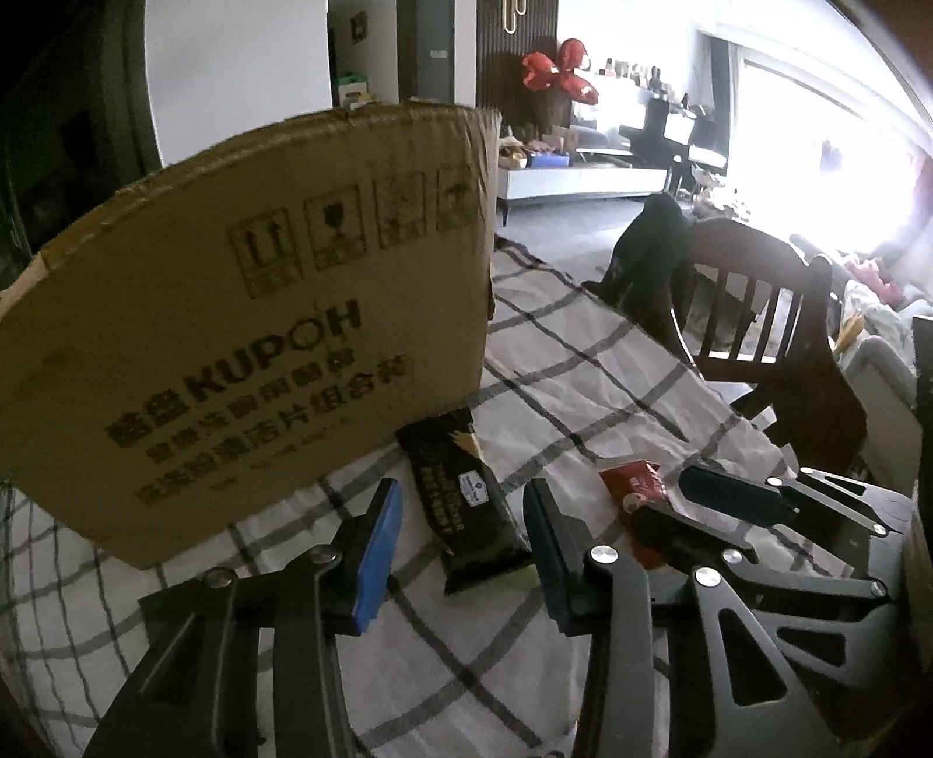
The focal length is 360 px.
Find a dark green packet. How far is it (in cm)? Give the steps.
Pixel: (467, 514)
Endpoints: (424, 511), (498, 484)
Span in pixels = √((498 − 424)² + (511 − 484)²) = 79 px
Physical span ≈ 3.5 cm
Distance = focal length × physical span / span in pixels = 360 × 3.5 / 79 = 15.9 cm
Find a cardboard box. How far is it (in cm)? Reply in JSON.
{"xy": [244, 322], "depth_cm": 9.1}
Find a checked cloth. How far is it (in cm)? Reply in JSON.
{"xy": [474, 672], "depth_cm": 11.3}
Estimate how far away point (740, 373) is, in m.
0.391
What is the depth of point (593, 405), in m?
0.201
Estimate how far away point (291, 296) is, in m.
0.096
